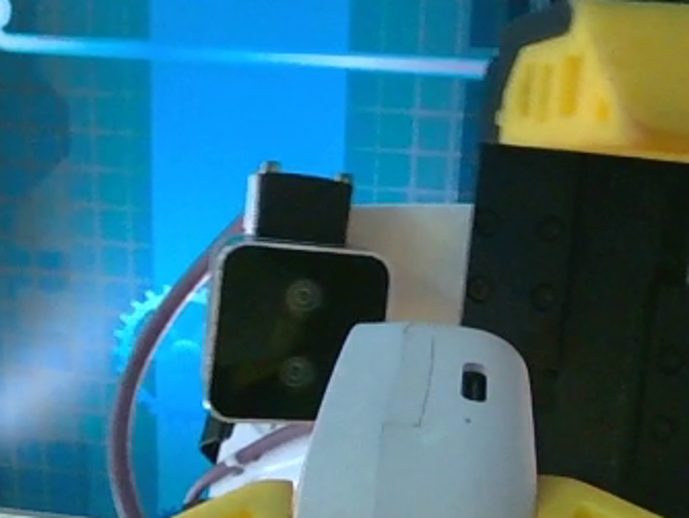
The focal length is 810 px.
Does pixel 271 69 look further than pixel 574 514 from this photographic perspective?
Yes

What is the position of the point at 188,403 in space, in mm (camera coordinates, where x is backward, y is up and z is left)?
(-882, -153, 165)

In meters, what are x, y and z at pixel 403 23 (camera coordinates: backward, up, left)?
(-0.732, 0.216, -0.054)

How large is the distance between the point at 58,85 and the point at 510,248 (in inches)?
27.95

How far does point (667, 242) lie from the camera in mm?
175

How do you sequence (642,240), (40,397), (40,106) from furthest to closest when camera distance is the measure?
(40,397) → (40,106) → (642,240)

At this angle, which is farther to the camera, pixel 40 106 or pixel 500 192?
pixel 40 106

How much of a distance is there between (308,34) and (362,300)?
602 millimetres

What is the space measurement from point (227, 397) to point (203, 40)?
2.085ft

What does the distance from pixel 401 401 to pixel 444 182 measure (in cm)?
68.7

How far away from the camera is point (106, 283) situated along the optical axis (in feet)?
2.784

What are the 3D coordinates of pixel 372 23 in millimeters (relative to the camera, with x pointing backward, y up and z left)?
(-737, 217, -26)

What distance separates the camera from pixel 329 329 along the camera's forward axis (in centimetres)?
18.8

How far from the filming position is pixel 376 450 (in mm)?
84

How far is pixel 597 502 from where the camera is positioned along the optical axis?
0.271 feet

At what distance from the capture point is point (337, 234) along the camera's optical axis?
0.646 ft

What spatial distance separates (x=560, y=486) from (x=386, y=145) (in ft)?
2.263

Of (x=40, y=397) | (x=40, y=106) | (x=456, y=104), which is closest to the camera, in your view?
(x=456, y=104)

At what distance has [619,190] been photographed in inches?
6.80

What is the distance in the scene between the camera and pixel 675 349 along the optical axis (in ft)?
0.584

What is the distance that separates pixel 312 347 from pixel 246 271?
0.92 inches

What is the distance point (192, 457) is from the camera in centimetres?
90.4
